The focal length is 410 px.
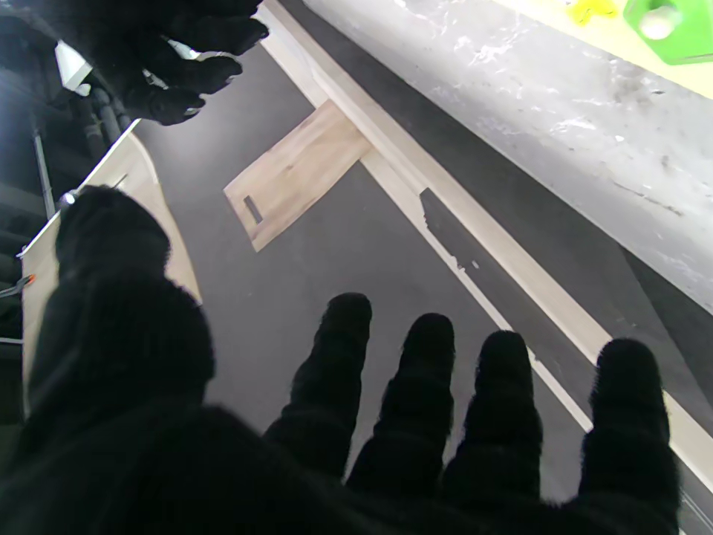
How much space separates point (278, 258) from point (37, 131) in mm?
2850

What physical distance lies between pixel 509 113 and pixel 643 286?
0.795ft

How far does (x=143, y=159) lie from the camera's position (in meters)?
0.928

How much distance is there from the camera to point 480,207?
1.882 ft

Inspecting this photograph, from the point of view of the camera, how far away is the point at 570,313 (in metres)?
0.487

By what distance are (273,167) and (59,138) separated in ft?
8.762

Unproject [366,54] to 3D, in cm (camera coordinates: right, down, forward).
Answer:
(1.8, -39.7, 74.9)

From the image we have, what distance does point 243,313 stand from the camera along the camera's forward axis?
2.291 feet

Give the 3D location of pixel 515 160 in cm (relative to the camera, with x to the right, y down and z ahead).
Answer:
(21.4, -14.4, 54.7)

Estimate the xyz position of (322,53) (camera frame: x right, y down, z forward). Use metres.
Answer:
(-0.066, -0.415, 0.781)

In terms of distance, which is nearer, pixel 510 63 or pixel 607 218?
pixel 510 63

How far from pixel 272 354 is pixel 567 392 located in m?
0.420

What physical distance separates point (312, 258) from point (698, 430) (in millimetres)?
517

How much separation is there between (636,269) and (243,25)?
0.461 meters

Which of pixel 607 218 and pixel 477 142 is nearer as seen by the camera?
pixel 607 218

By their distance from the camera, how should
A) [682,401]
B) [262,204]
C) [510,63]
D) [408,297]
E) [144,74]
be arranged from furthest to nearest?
[262,204], [408,297], [682,401], [510,63], [144,74]

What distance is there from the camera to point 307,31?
2.695ft

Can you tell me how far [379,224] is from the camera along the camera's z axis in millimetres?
631

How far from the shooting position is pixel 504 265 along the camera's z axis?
1.767ft

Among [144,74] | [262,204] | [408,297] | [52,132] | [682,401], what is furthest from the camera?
[52,132]

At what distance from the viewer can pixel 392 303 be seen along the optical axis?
0.588 m

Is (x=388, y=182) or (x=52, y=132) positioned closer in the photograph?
(x=388, y=182)

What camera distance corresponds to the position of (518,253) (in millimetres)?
534
